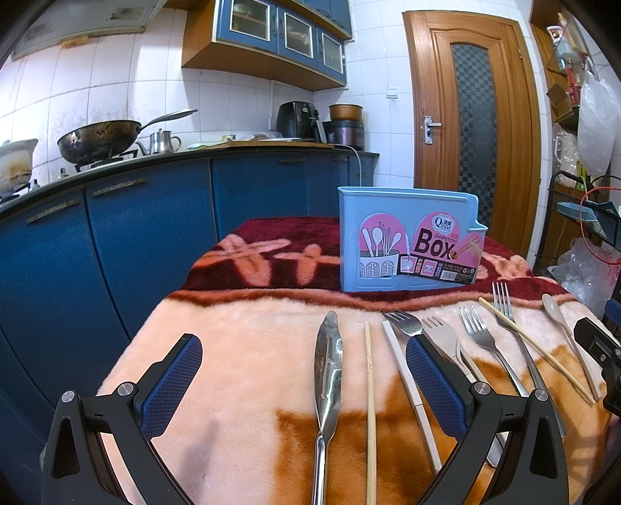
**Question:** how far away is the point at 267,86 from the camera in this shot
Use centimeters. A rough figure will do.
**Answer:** 129cm.

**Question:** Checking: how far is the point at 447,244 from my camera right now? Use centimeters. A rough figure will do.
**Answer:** 25cm.

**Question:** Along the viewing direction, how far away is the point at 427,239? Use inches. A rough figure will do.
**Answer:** 10in.

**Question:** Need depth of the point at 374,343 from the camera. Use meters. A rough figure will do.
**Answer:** 0.18m.

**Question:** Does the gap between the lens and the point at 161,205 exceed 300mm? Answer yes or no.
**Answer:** Yes.

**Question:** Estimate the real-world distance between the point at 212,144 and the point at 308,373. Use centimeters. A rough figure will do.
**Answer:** 113cm.

